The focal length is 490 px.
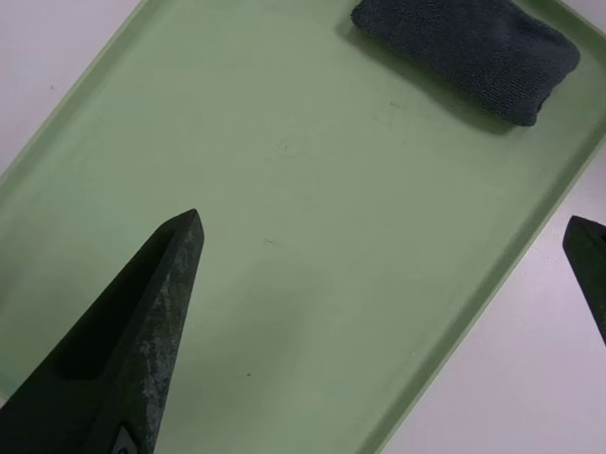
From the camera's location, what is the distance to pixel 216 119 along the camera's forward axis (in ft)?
0.996

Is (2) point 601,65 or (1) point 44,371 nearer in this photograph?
(1) point 44,371

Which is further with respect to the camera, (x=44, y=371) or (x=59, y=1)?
(x=59, y=1)

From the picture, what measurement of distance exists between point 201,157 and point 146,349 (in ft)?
0.737

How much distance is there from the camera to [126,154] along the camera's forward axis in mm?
305

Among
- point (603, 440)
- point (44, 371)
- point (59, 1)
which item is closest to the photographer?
point (44, 371)

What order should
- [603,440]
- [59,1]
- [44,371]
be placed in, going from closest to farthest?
1. [44,371]
2. [603,440]
3. [59,1]

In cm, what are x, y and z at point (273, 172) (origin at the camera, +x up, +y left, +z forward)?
(3.3, 1.7, 29.9)

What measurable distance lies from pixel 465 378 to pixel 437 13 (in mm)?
209

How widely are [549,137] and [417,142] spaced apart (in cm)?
8.2

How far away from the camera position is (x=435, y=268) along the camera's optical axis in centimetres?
28.8

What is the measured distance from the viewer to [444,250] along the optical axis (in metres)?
0.288

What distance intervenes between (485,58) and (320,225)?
0.131m

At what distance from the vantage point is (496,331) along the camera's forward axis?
28.4cm

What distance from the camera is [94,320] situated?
0.295 ft

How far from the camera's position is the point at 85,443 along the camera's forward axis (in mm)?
67

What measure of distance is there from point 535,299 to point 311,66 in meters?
0.198

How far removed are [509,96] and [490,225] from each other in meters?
0.075

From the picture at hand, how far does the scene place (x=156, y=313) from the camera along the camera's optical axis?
9.4cm

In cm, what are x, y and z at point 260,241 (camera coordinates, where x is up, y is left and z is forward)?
(-0.9, 2.4, 29.6)

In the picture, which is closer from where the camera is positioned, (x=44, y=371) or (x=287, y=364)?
(x=44, y=371)

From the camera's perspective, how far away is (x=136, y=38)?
1.020ft

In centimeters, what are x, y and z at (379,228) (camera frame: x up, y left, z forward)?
(-0.1, -4.7, 29.2)
